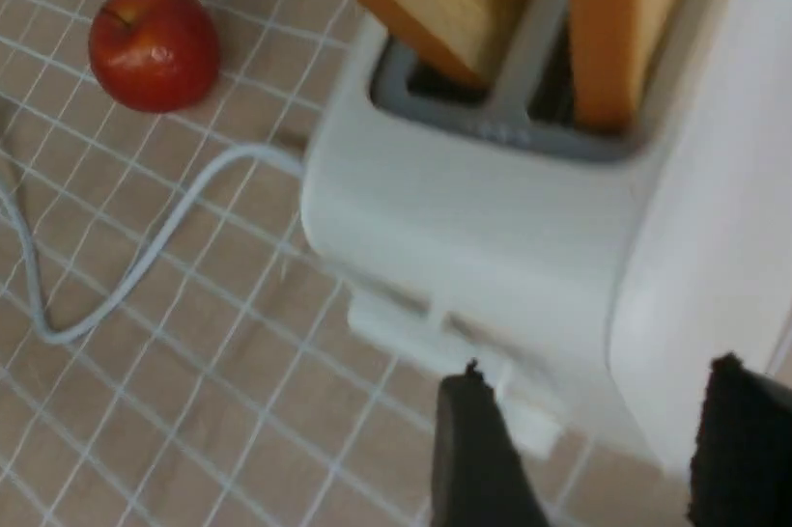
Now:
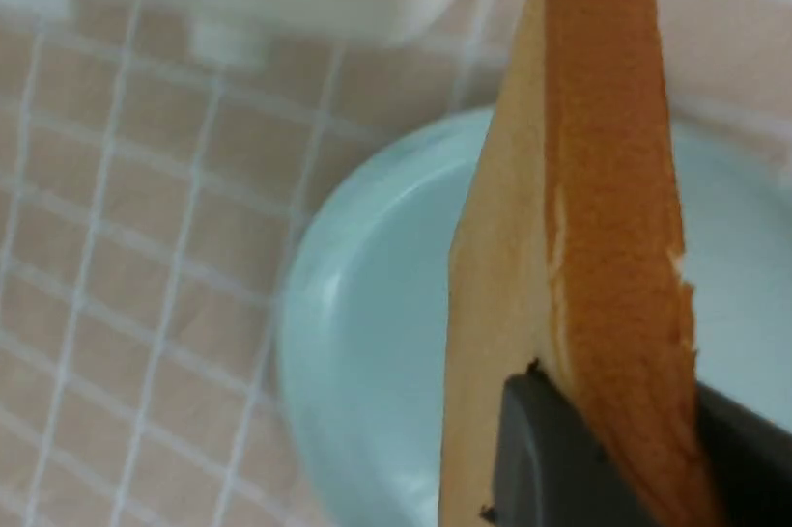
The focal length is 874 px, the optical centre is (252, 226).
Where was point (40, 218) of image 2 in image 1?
[250, 513]
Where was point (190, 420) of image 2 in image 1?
out of view
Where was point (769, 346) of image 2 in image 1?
out of view
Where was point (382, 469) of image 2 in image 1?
out of view
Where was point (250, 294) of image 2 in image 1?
out of view
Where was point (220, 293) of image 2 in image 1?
out of view
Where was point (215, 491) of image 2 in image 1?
out of view
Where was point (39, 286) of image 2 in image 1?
out of view
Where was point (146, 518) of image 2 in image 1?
out of view
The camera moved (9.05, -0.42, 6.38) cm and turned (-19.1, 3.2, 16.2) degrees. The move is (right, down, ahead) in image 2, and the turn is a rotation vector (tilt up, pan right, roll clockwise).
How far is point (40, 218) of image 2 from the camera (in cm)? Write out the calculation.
Match in image 1: (250, 513)
Lens distortion: small
With the camera's turn undone = (250, 513) rotated by (19.1, -3.2, -16.2) degrees = (239, 212)
Disparity in x = 239 - 40 = 199 px
Pixels from centre = 239 - 252 = -13 px
Depth = (focal length * move right - pixels from centre * move ahead) / disparity = (874 * 9.05 - (-13) * 6.38) / 199 = (7909.7 - (-82.94)) / 199 = 7992.64 / 199 = 40.2 cm
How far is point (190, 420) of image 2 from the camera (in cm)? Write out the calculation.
Match in image 1: out of view, so can't triangulate
Depth by eye ~ 36.1 cm
